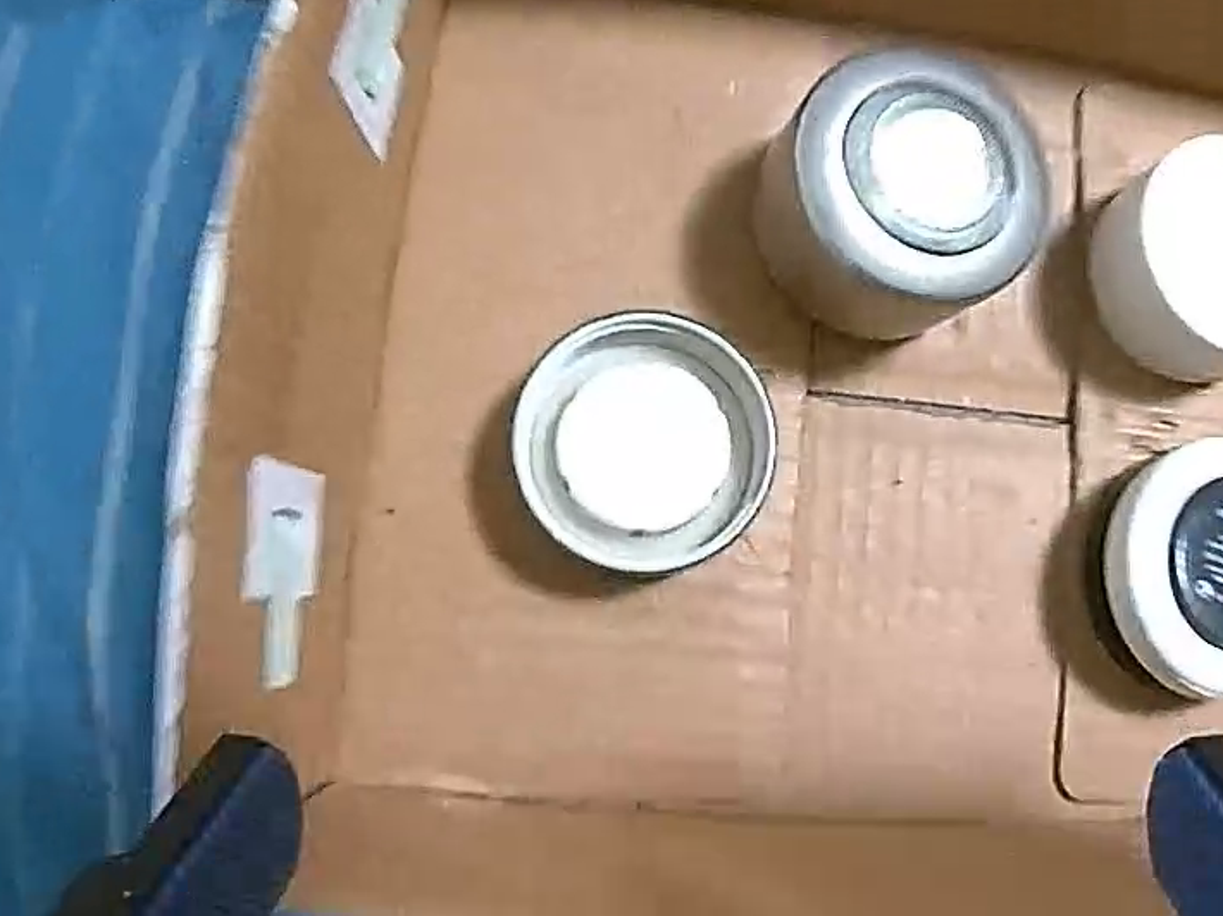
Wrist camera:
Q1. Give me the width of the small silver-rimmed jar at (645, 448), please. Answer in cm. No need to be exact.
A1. Best guess: 7cm.

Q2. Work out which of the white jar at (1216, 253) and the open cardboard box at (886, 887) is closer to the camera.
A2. The nearer one is the open cardboard box.

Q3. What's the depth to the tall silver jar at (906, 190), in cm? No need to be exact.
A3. Estimated at 26cm.

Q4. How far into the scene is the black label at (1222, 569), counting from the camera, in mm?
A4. 261mm or so.

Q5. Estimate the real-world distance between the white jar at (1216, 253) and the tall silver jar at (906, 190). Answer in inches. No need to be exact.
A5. Looks like 4in.

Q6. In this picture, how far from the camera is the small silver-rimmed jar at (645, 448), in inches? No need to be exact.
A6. 10in, roughly.

